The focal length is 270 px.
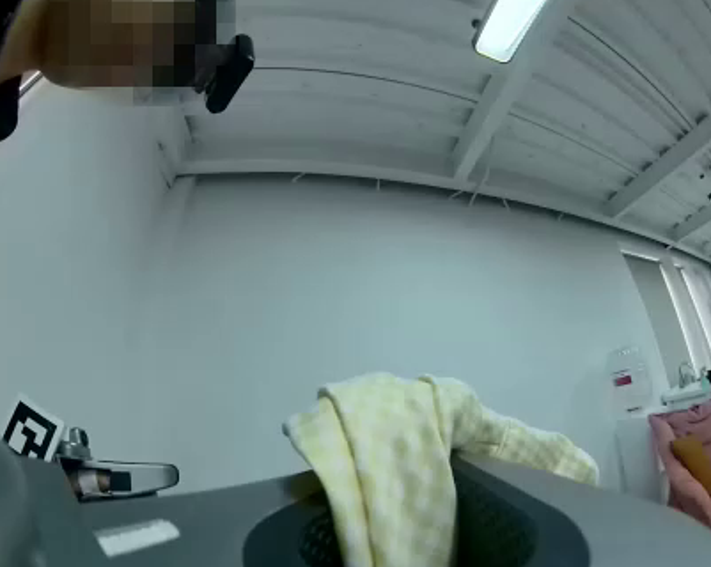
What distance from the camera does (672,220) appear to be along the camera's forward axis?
1.93 m

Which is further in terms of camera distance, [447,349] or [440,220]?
[440,220]

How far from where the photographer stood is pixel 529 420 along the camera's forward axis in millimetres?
1188

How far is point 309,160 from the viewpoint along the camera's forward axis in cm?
174.4

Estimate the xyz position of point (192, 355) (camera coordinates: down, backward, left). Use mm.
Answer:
(337, -1324, 853)

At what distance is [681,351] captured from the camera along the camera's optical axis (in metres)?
1.57

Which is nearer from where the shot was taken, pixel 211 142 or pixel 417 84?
pixel 417 84

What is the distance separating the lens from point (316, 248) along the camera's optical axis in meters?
1.66

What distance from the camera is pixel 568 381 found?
1.30 m

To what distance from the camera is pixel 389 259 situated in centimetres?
166.0

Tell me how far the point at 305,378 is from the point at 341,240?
851mm

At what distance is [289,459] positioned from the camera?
1104 millimetres

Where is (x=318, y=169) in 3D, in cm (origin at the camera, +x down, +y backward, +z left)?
(-75.7, -180.2, 26.5)

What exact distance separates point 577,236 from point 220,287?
113.48 inches

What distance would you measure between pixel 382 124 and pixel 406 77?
354mm

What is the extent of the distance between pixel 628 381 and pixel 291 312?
213.0 cm

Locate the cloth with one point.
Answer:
(383, 532)
